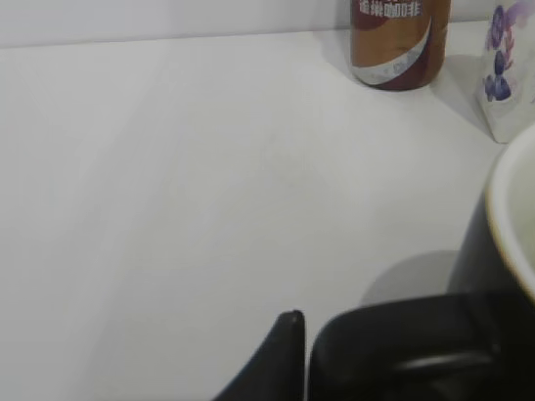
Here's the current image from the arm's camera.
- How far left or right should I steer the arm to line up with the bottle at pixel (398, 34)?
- Right 1.7 in.
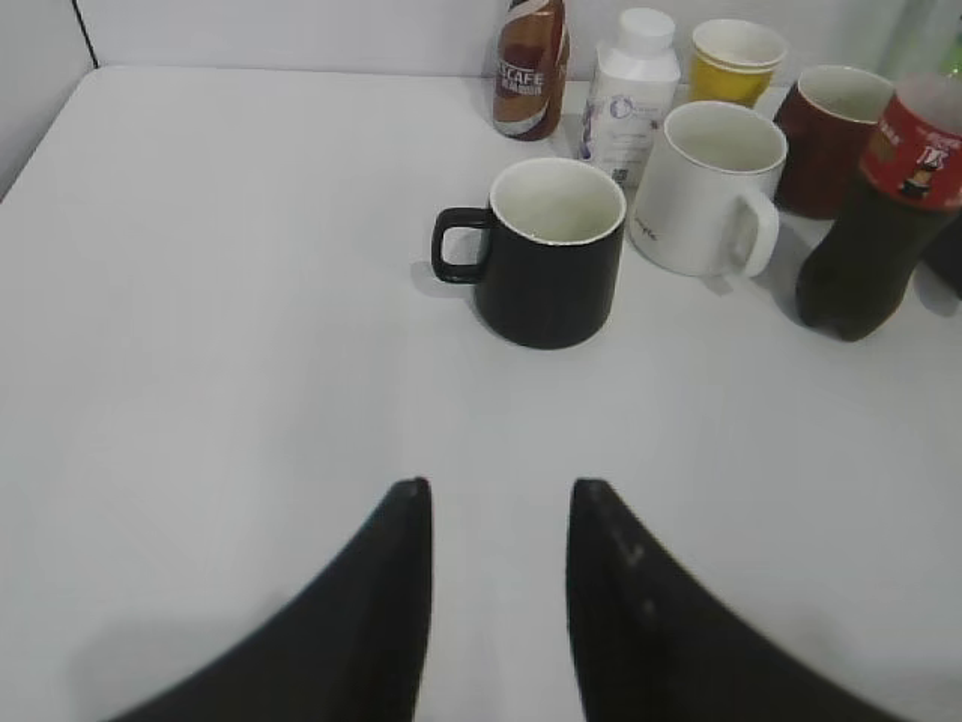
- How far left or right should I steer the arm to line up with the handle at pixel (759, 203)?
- Right 6.5 in.
